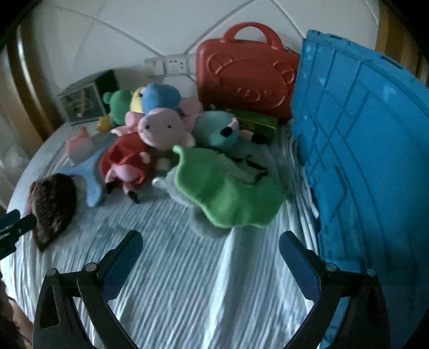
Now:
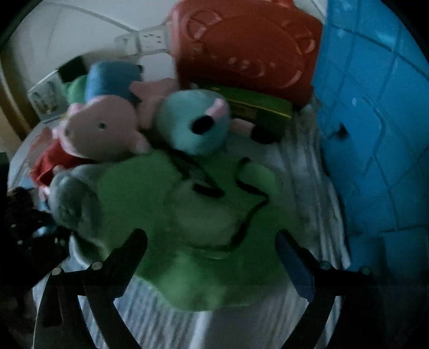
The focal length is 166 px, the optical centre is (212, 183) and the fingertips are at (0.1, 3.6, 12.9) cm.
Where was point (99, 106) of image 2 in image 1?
[165, 115]
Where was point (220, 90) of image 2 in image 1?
[232, 111]
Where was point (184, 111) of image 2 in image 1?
[216, 124]
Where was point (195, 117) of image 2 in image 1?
[223, 127]
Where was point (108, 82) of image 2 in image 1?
[163, 99]
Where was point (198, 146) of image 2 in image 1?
[224, 144]
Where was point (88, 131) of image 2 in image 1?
[160, 129]
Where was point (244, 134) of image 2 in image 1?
[248, 138]
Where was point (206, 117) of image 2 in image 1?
[228, 128]
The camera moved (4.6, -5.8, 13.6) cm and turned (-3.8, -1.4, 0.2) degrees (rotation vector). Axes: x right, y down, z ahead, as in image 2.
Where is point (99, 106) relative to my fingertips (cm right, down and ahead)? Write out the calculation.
Match in image 1: (165, 115)
Lens distortion: too large to triangulate
Depth: about 14.8 cm
Right of the camera: about -13.4 cm
Down from the camera: about -9.1 cm
From the fingertips = (right, down, depth) - fingertips = (-13.4, -9.1, 14.8) - (0.1, 3.6, 12.9) = (-13.5, -12.7, 1.9) cm
Would closing now pinch that exact spot? no
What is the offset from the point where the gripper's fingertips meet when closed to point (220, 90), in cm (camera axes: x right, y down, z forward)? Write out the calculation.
Match in image 1: (232, 111)
Lens distortion: significant, but it mostly cancels in the depth
With the camera's turn undone = (232, 111) rotated by (3.8, 1.4, -0.2) degrees = (237, 97)
Parallax in x = 237 - 220 = 17 px
Pixels from centre = 237 - 212 = 25 px
Depth = (focal length * move right - pixels from centre * move ahead) / parallax = (166 * 4.6 - 25 * 13.6) / 17 = (763.6 - 340) / 17 = 423.6 / 17 = 24.9 cm
Right of the camera: about 1.4 cm
Down from the camera: about -15.6 cm
From the fingertips = (right, down, depth) - fingertips = (1.4, -15.6, 24.9) - (0.1, 3.6, 12.9) = (1.3, -19.2, 12.0) cm
Would closing now pinch that exact spot? no
